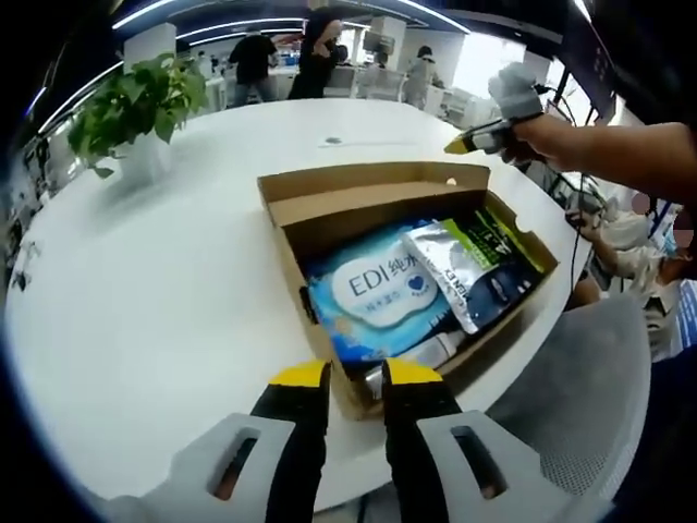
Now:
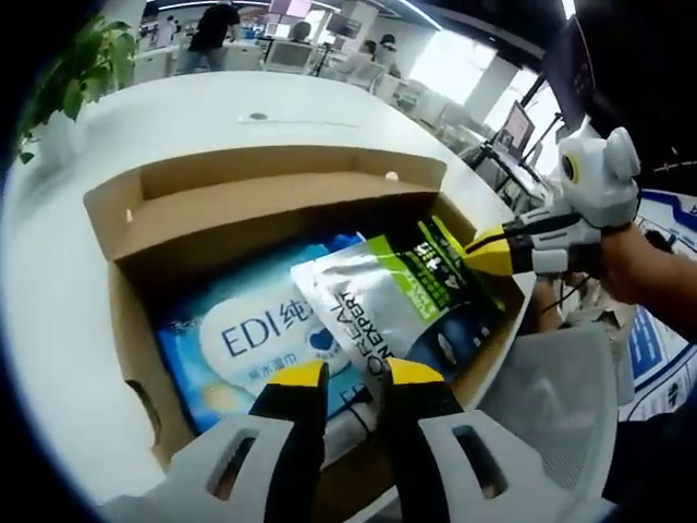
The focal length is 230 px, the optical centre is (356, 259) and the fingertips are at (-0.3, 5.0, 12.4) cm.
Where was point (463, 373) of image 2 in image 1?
[511, 308]
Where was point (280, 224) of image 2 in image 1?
[385, 211]
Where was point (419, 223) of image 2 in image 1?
[476, 212]
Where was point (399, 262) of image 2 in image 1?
[463, 234]
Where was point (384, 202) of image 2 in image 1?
[450, 197]
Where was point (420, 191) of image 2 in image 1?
[474, 189]
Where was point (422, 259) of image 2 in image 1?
[478, 234]
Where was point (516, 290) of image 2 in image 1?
[551, 258]
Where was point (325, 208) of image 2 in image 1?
[412, 201]
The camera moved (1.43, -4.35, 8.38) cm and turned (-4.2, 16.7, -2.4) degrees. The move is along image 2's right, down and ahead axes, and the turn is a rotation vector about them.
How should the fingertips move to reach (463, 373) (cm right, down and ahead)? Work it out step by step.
In image 1: (511, 308)
Lens distortion: too large to triangulate
Estimated depth ≈ 14.1 cm
Right of the camera ≈ 7.8 cm
Down from the camera ≈ 8.3 cm
From the fingertips = (right, down, depth) - fingertips = (7.8, 8.3, 14.1) - (-0.3, 5.0, 12.4) = (8.1, 3.3, 1.7) cm
If I closed now, would that point be between the fingertips? no
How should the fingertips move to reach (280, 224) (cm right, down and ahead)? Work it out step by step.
In image 1: (385, 211)
Lens distortion: too large to triangulate
Estimated depth ≈ 14.0 cm
Right of the camera ≈ -4.9 cm
Down from the camera ≈ -2.2 cm
From the fingertips = (right, down, depth) - fingertips = (-4.9, -2.2, 14.0) - (-0.3, 5.0, 12.4) = (-4.6, -7.2, 1.6) cm
If I closed now, would that point be between the fingertips? no
